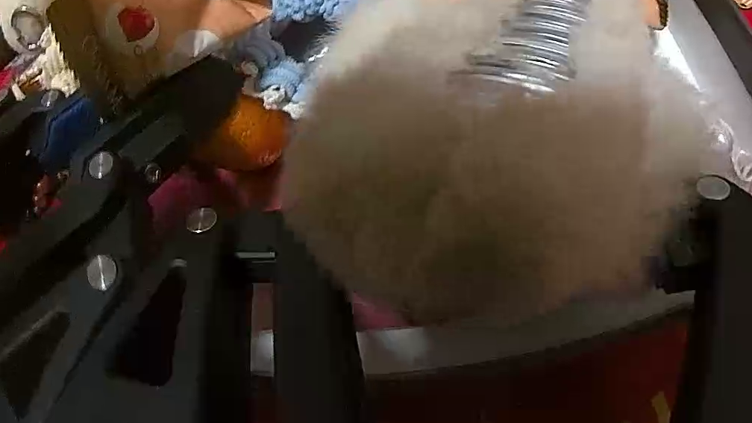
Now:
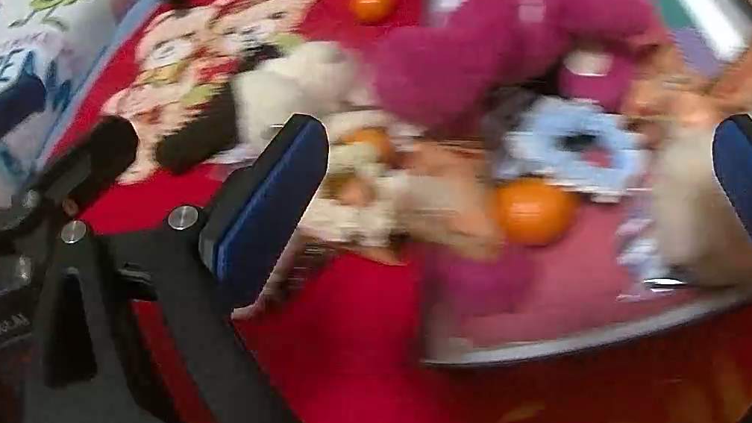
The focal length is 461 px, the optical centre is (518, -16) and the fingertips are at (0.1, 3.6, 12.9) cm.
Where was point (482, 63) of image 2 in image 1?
out of view
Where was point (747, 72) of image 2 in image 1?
out of view
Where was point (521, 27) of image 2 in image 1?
out of view
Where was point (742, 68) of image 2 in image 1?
out of view
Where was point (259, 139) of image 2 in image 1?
[7, 27]
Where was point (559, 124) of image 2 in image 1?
[289, 1]
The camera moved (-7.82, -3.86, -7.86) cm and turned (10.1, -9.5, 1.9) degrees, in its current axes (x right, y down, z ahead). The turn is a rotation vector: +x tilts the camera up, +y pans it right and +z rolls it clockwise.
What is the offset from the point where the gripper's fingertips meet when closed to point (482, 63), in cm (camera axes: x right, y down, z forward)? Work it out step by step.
Match in image 1: out of view, so can't triangulate
Estimated depth ~ 20.5 cm
Right of the camera = (x - centre x) * depth / focal length = (482 - 518) * 20.5 / 461 = -1.6 cm
Down from the camera = (y - centre y) * depth / focal length = (63 - (-16)) * 20.5 / 461 = 3.5 cm
Offset = (right, down, depth) - fingertips = (-1.6, 3.5, 20.5) - (0.1, 3.6, 12.9) = (-1.7, -0.1, 7.6) cm
Between the fingers? no
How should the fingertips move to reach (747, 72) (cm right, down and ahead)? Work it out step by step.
Match in image 1: out of view, so can't triangulate
Estimated depth ~ 21.5 cm
Right of the camera ~ 11.9 cm
Down from the camera ~ 4.6 cm
Offset = (right, down, depth) - fingertips = (11.9, 4.6, 21.5) - (0.1, 3.6, 12.9) = (11.8, 1.0, 8.6) cm
Between the fingers? no
